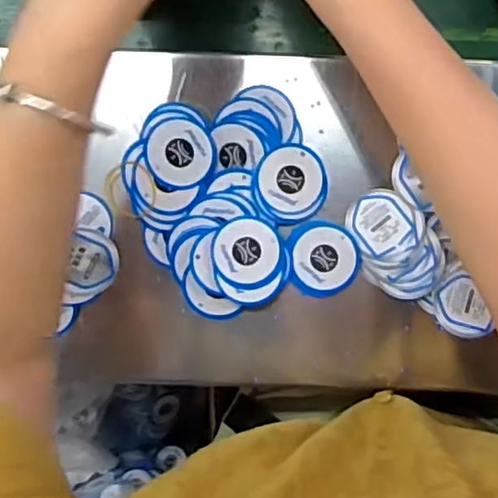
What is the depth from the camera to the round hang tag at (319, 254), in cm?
44.8
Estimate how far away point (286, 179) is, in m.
0.441
